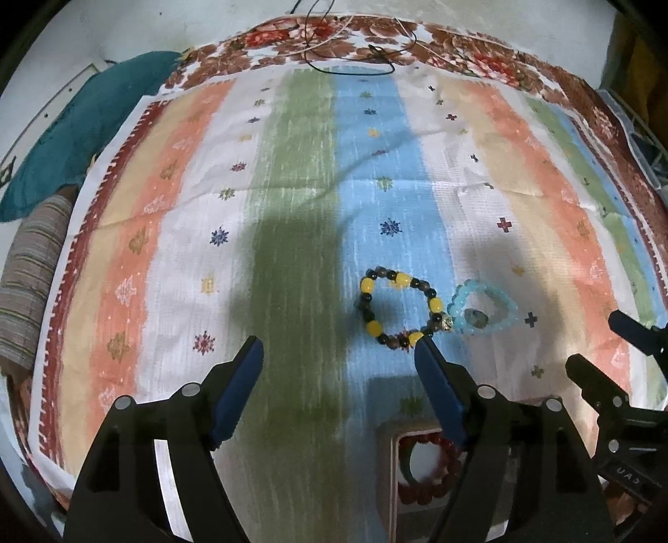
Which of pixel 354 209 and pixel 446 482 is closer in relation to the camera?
pixel 446 482

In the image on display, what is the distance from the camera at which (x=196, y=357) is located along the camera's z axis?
20.3 centimetres

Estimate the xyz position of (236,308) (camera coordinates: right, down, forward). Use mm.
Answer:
(-95, 30, 226)

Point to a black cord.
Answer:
(350, 74)

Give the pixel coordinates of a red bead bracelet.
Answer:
(418, 493)

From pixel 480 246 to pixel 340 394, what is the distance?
208mm

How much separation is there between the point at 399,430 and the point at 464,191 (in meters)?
0.271

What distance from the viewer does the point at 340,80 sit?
15.83 inches

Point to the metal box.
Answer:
(386, 480)

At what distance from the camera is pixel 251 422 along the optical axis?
7.08 inches

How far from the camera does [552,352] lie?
0.197 metres

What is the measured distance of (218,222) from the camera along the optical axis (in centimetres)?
26.6

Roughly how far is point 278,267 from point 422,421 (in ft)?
0.639

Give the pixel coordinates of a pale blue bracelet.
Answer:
[507, 311]

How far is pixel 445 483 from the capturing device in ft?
0.498

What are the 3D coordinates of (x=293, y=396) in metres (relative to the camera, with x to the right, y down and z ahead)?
(-0.037, 0.099, 0.192)

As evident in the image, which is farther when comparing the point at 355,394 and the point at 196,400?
the point at 355,394

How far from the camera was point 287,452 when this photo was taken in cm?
17.0

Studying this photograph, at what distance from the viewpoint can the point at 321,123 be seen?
338 mm

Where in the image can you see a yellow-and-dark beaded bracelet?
(373,327)

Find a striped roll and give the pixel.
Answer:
[29, 284]

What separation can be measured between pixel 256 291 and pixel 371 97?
14.95 inches
